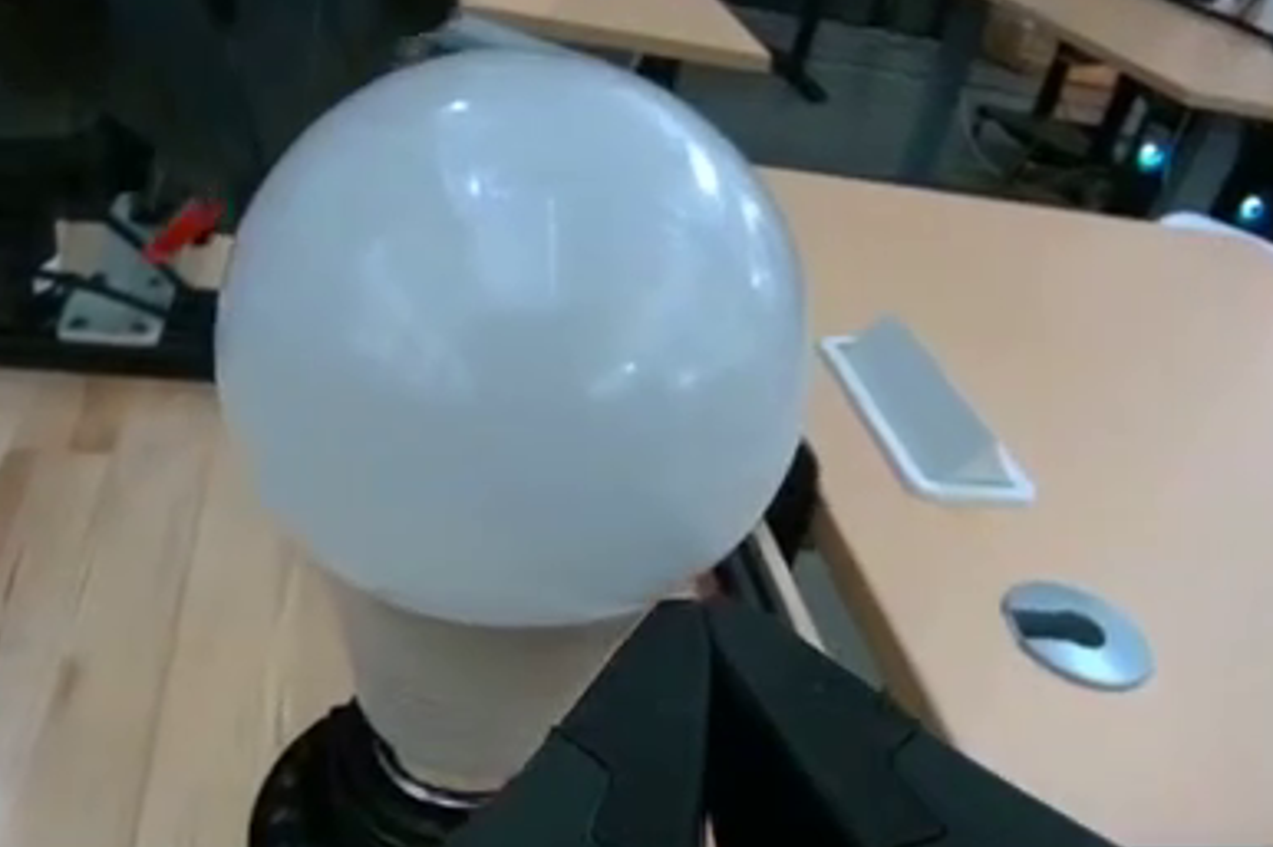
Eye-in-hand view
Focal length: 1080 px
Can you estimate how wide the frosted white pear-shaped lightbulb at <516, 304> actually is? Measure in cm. Best guess: 5.3 cm.
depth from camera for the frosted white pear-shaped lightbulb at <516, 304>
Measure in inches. Its depth is about 3.4 in.
